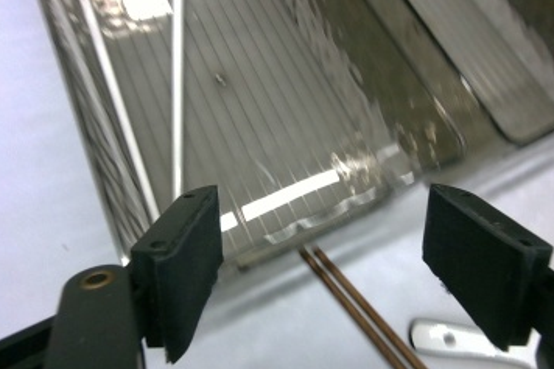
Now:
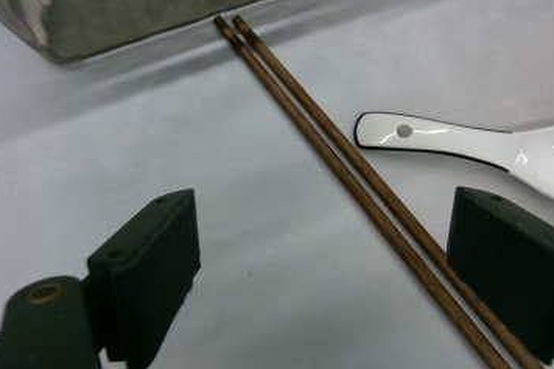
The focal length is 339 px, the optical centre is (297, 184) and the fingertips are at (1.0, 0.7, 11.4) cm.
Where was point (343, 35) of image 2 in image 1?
[393, 255]
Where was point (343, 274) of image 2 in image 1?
out of view
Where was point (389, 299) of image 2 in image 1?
out of view
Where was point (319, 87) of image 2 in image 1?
[380, 301]
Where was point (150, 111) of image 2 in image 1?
[256, 330]
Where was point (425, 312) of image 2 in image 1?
out of view
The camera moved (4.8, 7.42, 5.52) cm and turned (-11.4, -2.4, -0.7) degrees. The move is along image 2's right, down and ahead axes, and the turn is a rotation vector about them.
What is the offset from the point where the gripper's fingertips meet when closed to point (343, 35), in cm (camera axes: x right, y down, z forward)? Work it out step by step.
Same point in image 1: (393, 255)
Lens distortion: small
With the camera's turn undone = (393, 255) rotated by (11.4, 2.4, 0.7) degrees = (406, 188)
Shift in y = 188 − 35 = 153 px
Pixels from centre = 188 − 184 = 4 px
Depth = (focal length × move down − pixels from centre × move ahead) ÷ shift = (339 × 7.42 − 4 × 5.52) ÷ 153 = (2515.38 − 22.08) ÷ 153 = 2493.3 ÷ 153 = 16.3 cm
Right of the camera = (x − centre x) × depth ÷ focal length = (343 − 297) × 16.3 ÷ 339 = 2.2 cm
Down from the camera = (y − centre y) × depth ÷ focal length = (35 − 184) × 16.3 ÷ 339 = -7.2 cm
Offset = (right, down, depth) − fingertips = (2.2, -7.2, 16.3) − (1.0, 0.7, 11.4) = (1.2, -7.9, 4.9) cm
Between the fingers? no
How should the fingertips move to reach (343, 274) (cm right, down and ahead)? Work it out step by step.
Same point in image 1: out of view, so can't triangulate
Depth ≈ 14.3 cm
Right of the camera = (x − centre x) × depth ÷ focal length = (343 − 297) × 14.3 ÷ 339 = 1.9 cm
Down from the camera = (y − centre y) × depth ÷ focal length = (274 − 184) × 14.3 ÷ 339 = 3.8 cm
Offset = (right, down, depth) − fingertips = (1.9, 3.8, 14.3) − (1.0, 0.7, 11.4) = (0.9, 3.1, 2.9) cm
Between the fingers? no
